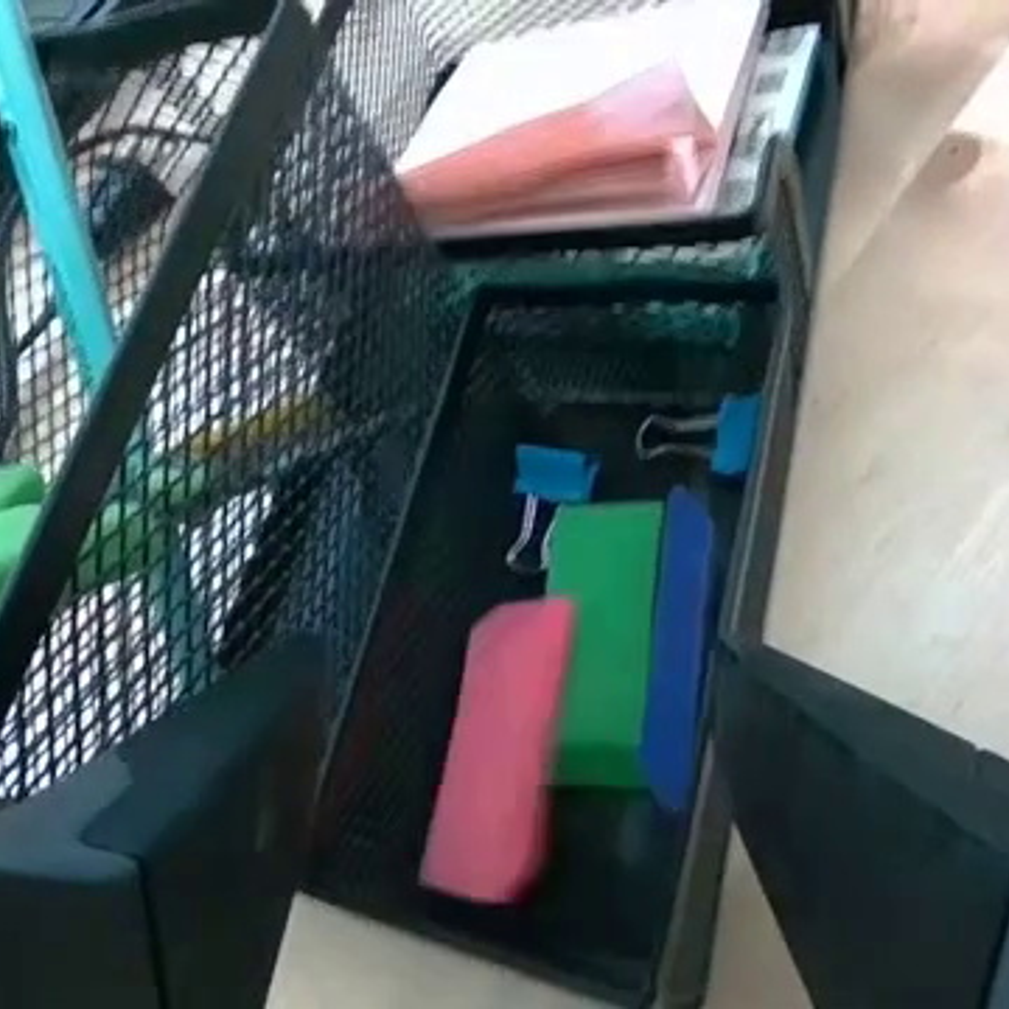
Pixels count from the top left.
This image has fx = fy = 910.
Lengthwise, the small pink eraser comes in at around 5cm.
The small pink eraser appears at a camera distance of 14cm.
